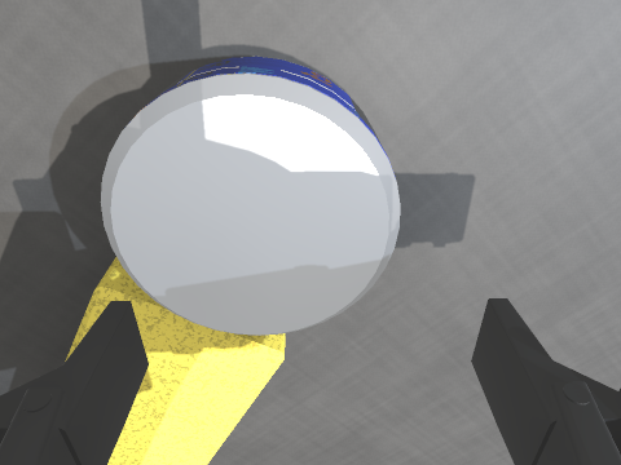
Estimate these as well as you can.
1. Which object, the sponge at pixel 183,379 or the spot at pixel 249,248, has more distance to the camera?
the sponge at pixel 183,379
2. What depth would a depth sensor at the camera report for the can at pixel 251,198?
11.8cm
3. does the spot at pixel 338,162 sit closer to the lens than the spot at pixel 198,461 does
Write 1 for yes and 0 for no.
1
